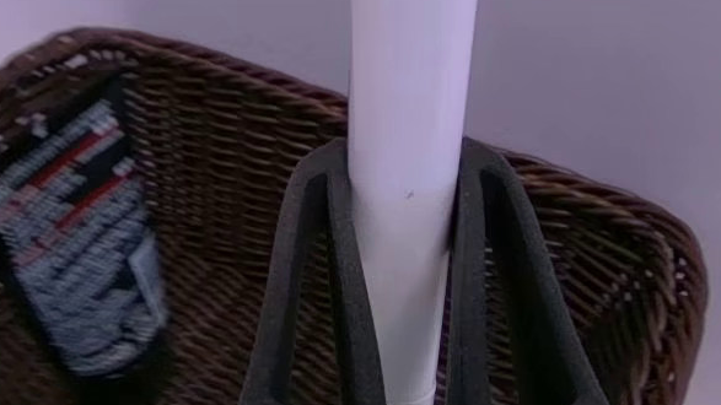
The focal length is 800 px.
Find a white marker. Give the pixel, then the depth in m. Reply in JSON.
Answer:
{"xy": [418, 0], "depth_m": 0.090}

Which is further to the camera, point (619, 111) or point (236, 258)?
point (236, 258)

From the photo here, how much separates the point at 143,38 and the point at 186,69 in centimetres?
3.6

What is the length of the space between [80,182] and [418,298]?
19.0cm

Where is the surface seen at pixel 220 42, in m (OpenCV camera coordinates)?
(-0.063, -0.072, 0.353)

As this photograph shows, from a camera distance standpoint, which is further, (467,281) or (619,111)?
(619,111)

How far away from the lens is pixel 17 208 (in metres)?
0.251

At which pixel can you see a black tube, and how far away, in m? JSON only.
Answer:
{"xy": [69, 247], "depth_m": 0.271}

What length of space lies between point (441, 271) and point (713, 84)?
0.174 m

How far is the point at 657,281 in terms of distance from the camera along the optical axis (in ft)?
0.839

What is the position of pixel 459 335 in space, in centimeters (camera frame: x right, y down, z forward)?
(1.0, 1.4, 8.3)

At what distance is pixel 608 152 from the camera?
0.280m

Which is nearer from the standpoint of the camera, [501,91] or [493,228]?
[493,228]

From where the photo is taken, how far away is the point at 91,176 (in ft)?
0.893

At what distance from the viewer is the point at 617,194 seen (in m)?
0.280

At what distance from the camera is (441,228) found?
0.107 metres

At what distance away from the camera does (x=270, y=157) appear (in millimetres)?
342

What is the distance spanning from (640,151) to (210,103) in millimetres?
180

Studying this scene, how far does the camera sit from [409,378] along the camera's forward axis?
0.119 meters
